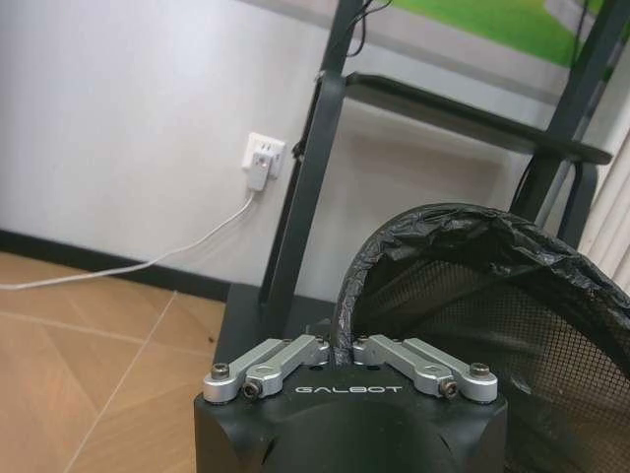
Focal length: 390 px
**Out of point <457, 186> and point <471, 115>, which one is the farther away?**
Point <457, 186>

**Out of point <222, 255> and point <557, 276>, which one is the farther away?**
Point <222, 255>

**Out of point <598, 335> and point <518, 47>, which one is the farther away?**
Point <518, 47>

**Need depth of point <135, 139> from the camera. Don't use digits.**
Eighty-eight centimetres

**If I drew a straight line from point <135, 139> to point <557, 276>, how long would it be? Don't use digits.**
Eighty-nine centimetres

